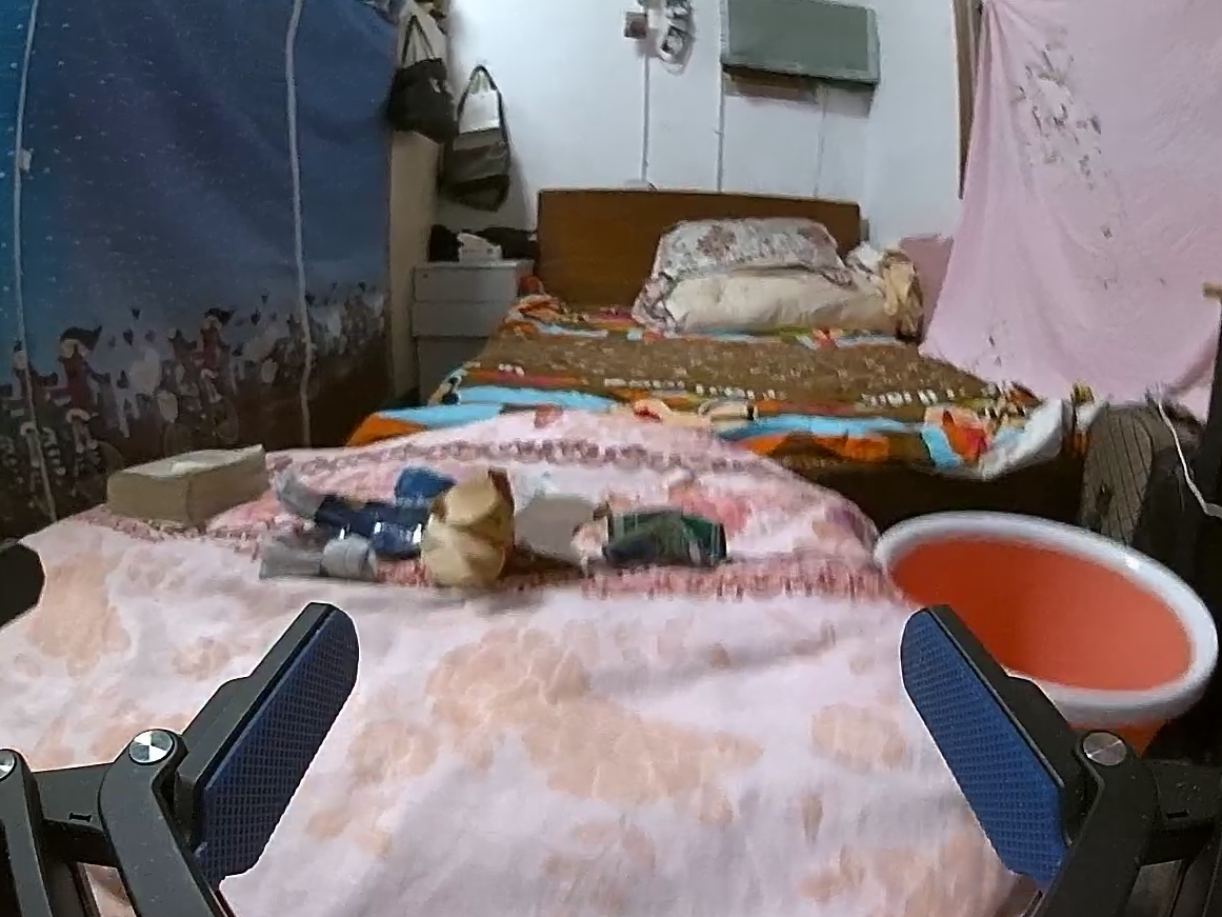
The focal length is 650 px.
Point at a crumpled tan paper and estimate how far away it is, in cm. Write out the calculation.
Position in the image: (474, 526)
Endpoints: (466, 477), (466, 589)
Apparent span = 589 - 477 = 112 px
Actual span ≈ 5.6 cm
Distance = focal length × actual span / apparent span = 650 × 5.6 / 112 = 32.5 cm
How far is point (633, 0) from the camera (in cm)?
250.2
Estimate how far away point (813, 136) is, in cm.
265.9
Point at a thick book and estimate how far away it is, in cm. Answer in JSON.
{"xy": [188, 485], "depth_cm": 38.4}
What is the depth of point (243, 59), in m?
0.997
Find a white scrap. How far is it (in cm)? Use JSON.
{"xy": [549, 520], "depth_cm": 35.6}
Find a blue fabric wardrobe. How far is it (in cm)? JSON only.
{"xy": [135, 192], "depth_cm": 76.6}
